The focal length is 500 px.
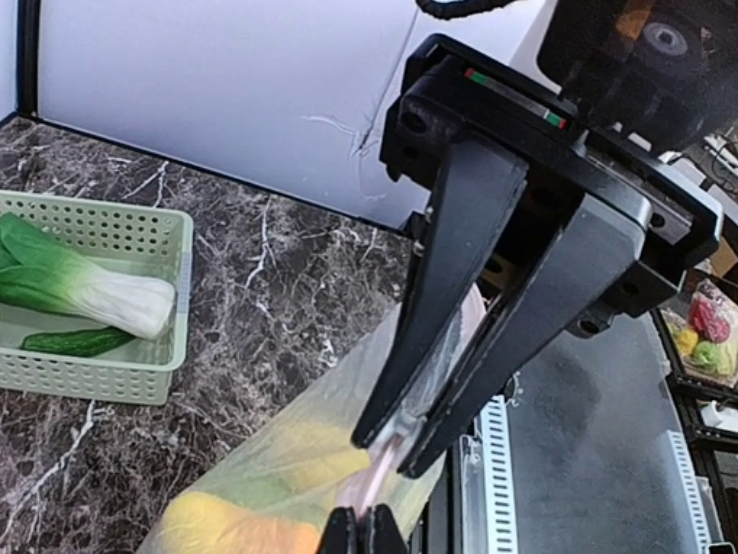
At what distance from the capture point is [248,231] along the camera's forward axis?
0.67 metres

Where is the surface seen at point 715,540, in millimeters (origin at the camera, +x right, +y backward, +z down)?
(526, -554, 399)

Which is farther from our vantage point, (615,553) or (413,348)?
(615,553)

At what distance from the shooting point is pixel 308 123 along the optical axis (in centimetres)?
73.6

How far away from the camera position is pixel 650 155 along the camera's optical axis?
0.12 m

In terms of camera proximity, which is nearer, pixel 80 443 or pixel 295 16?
pixel 80 443

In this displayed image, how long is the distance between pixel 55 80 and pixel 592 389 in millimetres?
1006

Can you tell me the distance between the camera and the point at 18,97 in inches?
26.78

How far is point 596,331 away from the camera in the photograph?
158 millimetres

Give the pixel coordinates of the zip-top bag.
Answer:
[290,448]

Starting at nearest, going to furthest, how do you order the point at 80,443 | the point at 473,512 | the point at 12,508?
the point at 12,508 → the point at 80,443 → the point at 473,512

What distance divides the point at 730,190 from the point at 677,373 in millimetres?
330

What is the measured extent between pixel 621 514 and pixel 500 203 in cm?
61.6

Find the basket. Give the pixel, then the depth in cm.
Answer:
[44, 369], 36.8 cm

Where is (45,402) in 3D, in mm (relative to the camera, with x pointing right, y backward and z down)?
(-308, -397, 123)

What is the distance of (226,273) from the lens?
600 mm

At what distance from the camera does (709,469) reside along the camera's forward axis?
25.78 inches

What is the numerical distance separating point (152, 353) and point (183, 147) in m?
0.42

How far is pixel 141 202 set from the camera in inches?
24.72
